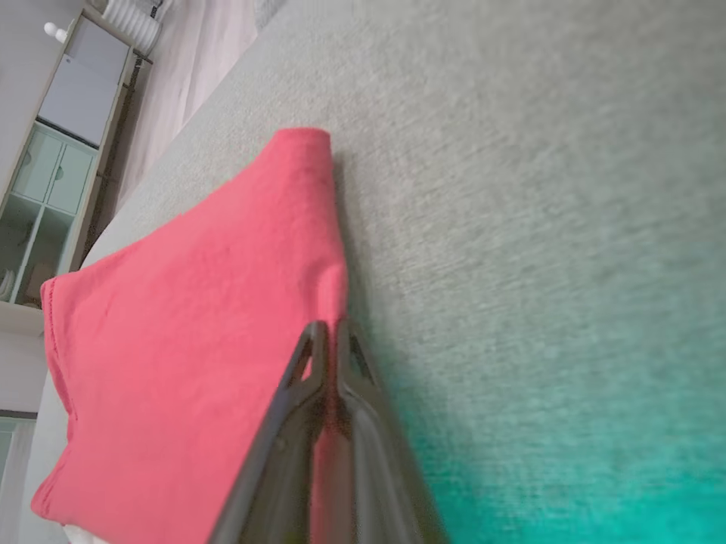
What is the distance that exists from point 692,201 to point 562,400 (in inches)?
1.74

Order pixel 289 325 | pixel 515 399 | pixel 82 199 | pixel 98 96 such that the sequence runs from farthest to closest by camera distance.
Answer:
pixel 98 96
pixel 82 199
pixel 289 325
pixel 515 399

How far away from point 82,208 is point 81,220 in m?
0.075

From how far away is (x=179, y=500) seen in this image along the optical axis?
10.4 centimetres

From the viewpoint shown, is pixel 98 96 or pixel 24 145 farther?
pixel 98 96

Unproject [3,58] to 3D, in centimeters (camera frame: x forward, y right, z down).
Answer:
(206.6, -217.3, -131.1)

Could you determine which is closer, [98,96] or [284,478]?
[284,478]

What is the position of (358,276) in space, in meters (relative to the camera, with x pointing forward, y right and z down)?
(0.118, -0.001, 0.002)

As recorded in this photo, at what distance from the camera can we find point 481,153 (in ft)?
0.340

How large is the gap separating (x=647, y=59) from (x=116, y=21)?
3466 mm

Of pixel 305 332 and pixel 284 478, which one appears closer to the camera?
pixel 284 478

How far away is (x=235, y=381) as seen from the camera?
0.109m

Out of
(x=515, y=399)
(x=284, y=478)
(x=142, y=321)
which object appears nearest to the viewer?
(x=284, y=478)

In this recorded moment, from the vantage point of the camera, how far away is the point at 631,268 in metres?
0.076

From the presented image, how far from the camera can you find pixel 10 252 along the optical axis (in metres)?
1.645

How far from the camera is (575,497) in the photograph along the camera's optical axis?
0.232 ft

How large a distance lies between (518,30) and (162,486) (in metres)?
0.173

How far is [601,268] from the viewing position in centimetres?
7.9

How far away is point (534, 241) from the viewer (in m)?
0.088

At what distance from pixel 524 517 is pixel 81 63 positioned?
9.735 ft

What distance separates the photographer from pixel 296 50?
198 mm

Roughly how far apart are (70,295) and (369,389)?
8.24 inches

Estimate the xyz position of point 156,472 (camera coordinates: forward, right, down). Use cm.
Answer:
(11.5, -7.0, 6.8)
